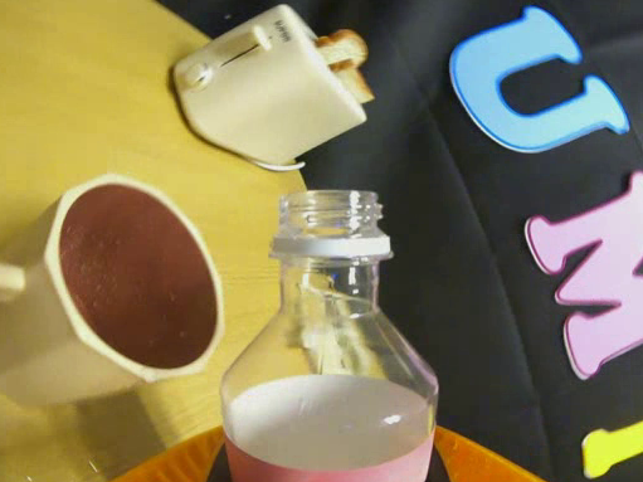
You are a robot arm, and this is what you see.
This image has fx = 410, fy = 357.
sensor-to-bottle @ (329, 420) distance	9 cm
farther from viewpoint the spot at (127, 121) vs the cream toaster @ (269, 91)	the cream toaster @ (269, 91)
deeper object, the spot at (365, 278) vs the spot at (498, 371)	the spot at (498, 371)
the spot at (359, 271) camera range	10 cm
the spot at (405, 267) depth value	73 cm
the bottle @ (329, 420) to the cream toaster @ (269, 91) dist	39 cm
